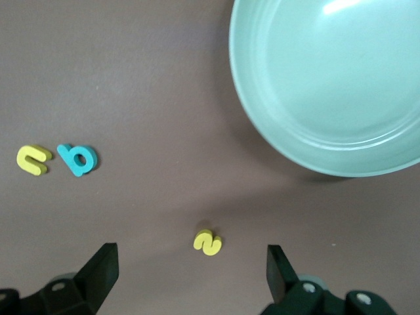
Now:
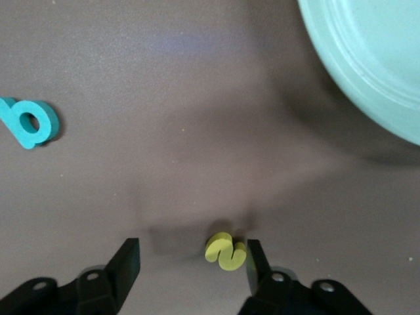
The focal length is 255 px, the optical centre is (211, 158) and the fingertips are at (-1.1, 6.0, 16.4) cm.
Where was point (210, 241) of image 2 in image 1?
[196, 235]
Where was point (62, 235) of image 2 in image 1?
[96, 234]
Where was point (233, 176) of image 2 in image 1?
[210, 191]
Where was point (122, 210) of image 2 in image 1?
[137, 216]
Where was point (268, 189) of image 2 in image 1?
[234, 199]
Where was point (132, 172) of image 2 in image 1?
[144, 190]
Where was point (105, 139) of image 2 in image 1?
[126, 169]
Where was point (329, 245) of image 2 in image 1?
[277, 236]
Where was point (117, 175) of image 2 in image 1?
[134, 192]
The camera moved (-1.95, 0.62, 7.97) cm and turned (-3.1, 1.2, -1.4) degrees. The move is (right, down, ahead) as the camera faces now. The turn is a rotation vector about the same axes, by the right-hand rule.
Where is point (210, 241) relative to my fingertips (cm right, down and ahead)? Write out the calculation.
In image 1: (196, 235)
Lens distortion: small
Corrected for the turn = (196, 235) rotated by (3.1, -1.2, 1.4) degrees = (189, 220)
Shift in x = 189 − 210 = -21 px
Pixels from centre = 189 − 211 = -22 px
Depth = (focal length × move right − pixels from centre × move ahead) ÷ shift = (255 × (-1.95) − (-22) × 7.97) ÷ (-21) = (-497.25 − (-175.34)) ÷ (-21) = -321.91 ÷ (-21) = 15.3 cm
Right of the camera = (x − centre x) × depth ÷ focal length = (210 − 211) × 15.3 ÷ 255 = -0.1 cm
Down from the camera = (y − centre y) × depth ÷ focal length = (241 − 158) × 15.3 ÷ 255 = 5.0 cm
From the fingertips = (right, down, depth) − fingertips = (-0.1, 5.0, 15.3) − (-1.1, 6.0, 16.4) = (1.0, -1.0, -1.1) cm
Would closing now pinch that exact spot? maybe
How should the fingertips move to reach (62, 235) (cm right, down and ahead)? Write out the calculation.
In image 1: (96, 234)
Lens distortion: small
Corrected for the turn = (96, 234) rotated by (3.1, -1.2, 1.4) degrees = (90, 217)
Shift in x = 90 − 62 = 28 px
Pixels from centre = 90 − 211 = -121 px
Depth = (focal length × move right − pixels from centre × move ahead) ÷ shift = (255 × (-1.95) − (-121) × 7.97) ÷ 28 = (-497.25 − (-964.37)) ÷ 28 = 467.12 ÷ 28 = 16.7 cm
Right of the camera ≈ -9.9 cm
Down from the camera ≈ 5.1 cm
From the fingertips = (right, down, depth) − fingertips = (-9.9, 5.1, 16.7) − (-1.1, 6.0, 16.4) = (-8.8, -0.9, 0.3) cm
Would closing now pinch that exact spot? no
